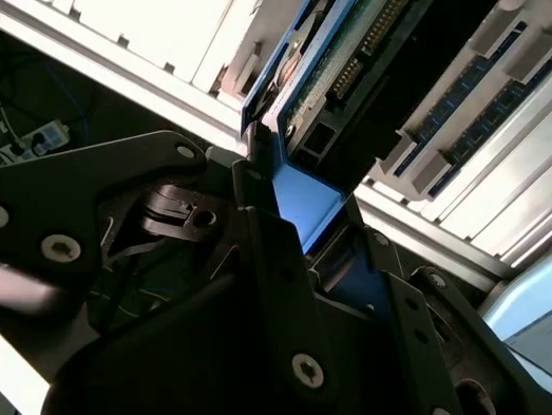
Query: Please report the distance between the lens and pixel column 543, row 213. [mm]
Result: About 400 millimeters from the camera.
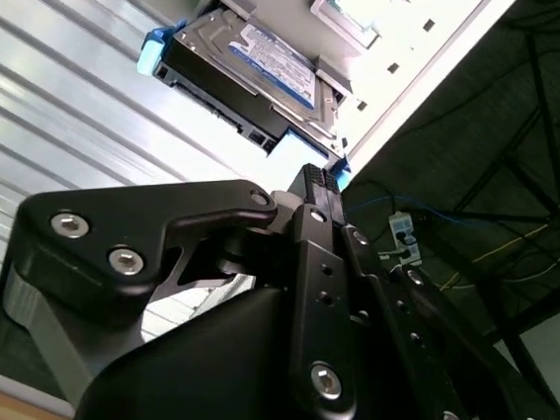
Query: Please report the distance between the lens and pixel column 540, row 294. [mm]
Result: About 1483 millimeters from the camera.
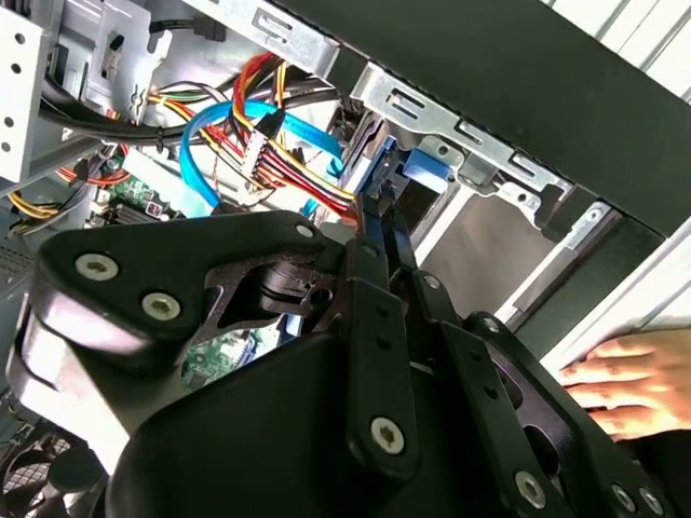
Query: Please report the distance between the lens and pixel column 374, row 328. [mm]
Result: About 86 millimeters from the camera.
